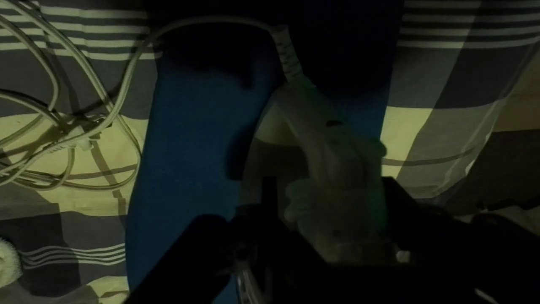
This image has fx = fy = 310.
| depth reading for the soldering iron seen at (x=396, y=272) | not in this picture |
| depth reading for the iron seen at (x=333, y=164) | 14.8 cm |
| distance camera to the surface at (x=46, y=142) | 29.0 cm |
